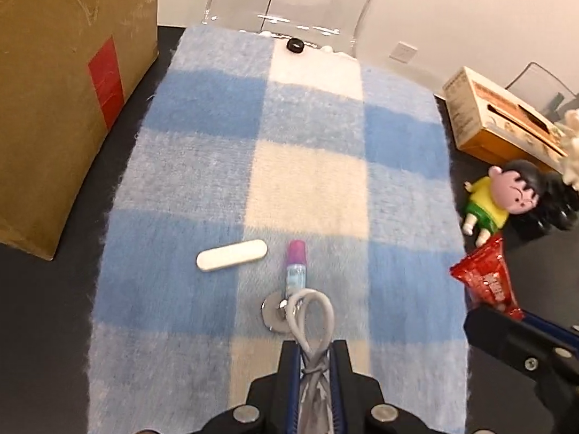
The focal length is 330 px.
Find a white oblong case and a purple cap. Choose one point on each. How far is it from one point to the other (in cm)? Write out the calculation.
White oblong case: at (231, 255), depth ≈ 27.6 cm
Purple cap: at (296, 251), depth ≈ 29.6 cm
Difference in the image plane ≈ 5.6 cm
Depth difference = 29.6 - 27.6 = 2.0 cm
Straight-line distance = √(difference in the image plane² + depth difference²) = √(5.6² + 2.0²) = 5.9 cm
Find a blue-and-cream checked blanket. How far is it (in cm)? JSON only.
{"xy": [306, 137], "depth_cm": 34.5}
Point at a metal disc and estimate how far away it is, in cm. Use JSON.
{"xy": [274, 312], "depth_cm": 28.2}
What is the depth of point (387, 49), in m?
1.065
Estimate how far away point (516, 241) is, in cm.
42.4
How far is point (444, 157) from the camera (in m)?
0.409
